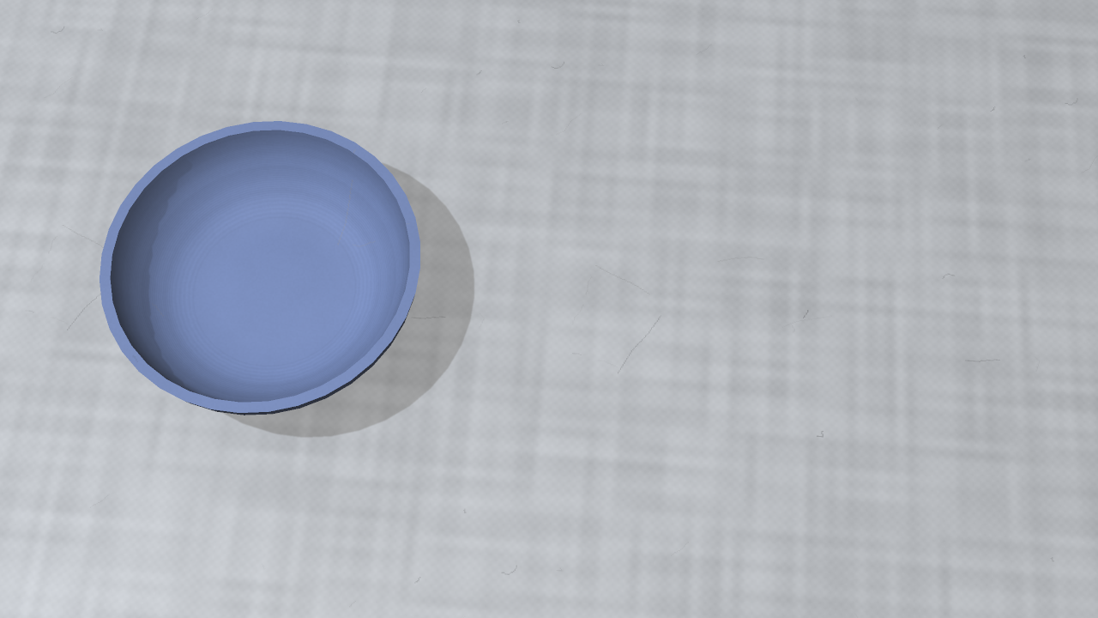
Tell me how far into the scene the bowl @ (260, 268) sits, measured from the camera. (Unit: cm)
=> 40.8 cm
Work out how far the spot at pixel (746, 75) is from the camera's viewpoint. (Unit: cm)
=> 43.8 cm
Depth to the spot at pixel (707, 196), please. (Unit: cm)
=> 42.1 cm
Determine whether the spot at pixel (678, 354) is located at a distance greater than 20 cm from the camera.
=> Yes
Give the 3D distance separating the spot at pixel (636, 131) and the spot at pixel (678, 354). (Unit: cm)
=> 7.5 cm
